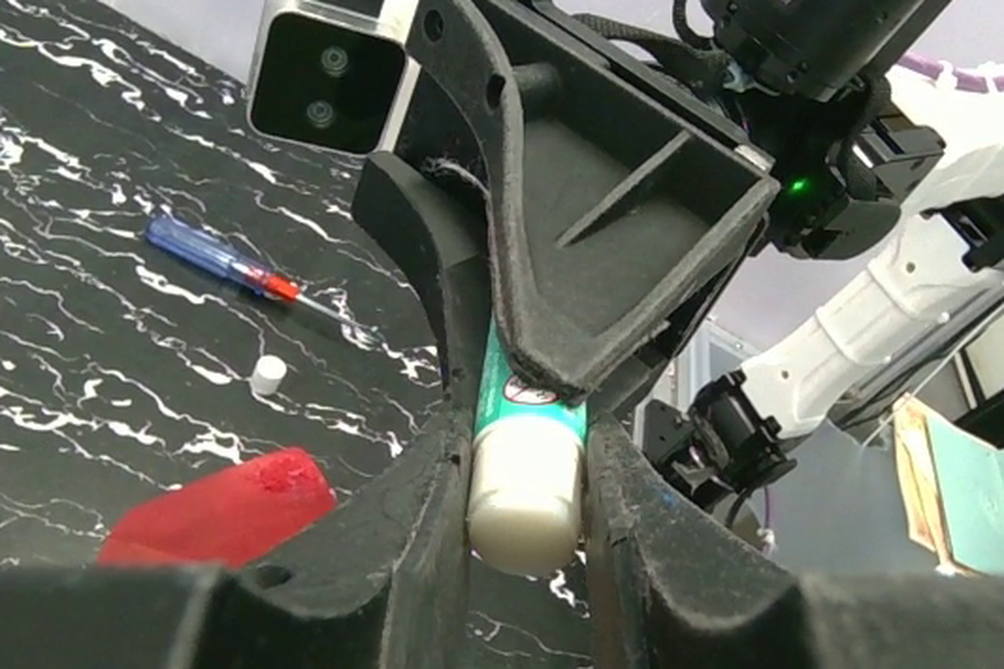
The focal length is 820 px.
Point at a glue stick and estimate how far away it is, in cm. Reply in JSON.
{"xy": [524, 507], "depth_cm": 11.6}
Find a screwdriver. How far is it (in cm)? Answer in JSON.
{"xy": [176, 238], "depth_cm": 61.8}
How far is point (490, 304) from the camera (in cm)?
18.7
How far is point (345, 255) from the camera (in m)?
0.719
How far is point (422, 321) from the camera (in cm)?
71.5
